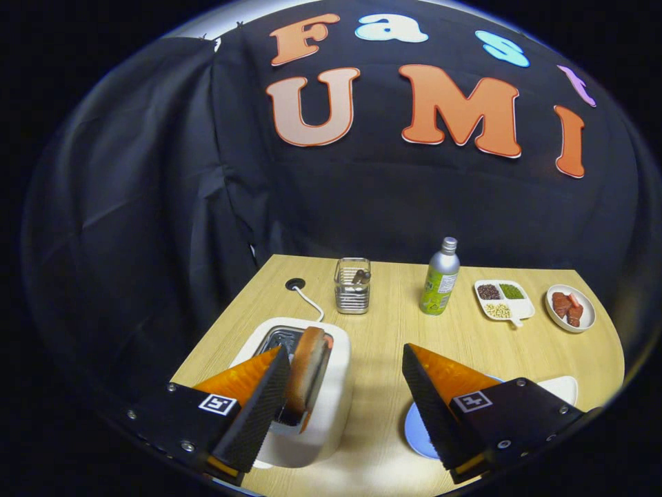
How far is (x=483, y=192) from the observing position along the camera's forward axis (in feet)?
1.774

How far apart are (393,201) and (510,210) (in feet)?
1.267

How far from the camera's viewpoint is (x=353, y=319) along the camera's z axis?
45.1 centimetres

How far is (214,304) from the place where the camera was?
80.0 centimetres

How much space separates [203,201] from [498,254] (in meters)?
1.032

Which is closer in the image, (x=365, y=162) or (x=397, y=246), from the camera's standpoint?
(x=365, y=162)

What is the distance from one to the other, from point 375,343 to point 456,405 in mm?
360

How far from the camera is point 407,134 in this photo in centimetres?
52.9

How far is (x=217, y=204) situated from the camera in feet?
2.414

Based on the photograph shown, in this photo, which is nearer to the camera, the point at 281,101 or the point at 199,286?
the point at 281,101

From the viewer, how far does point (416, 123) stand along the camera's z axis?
501mm

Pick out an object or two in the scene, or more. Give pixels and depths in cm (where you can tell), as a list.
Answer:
- clear slatted holder (352, 286)
- wooden table (382, 338): 39.6 cm
- white toaster (320, 407): 15.0 cm
- blue plate (415, 431)
- green label (439, 277): 39.8 cm

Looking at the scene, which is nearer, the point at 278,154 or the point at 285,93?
the point at 285,93

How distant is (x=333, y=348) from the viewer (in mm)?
213

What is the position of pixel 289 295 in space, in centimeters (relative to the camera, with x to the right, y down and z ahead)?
(-10.3, 13.1, 53.3)

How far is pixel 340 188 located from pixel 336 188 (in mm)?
12

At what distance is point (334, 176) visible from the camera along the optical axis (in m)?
0.682

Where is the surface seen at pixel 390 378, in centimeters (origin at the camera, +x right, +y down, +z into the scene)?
(9.6, 24.9, 30.9)
